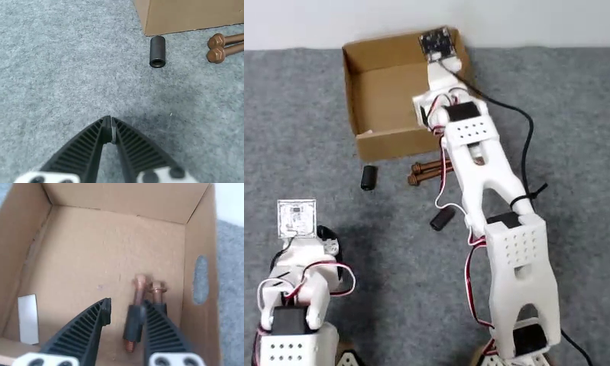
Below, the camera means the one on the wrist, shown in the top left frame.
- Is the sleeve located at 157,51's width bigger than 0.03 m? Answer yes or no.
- no
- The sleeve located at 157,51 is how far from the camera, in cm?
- about 19.7 cm
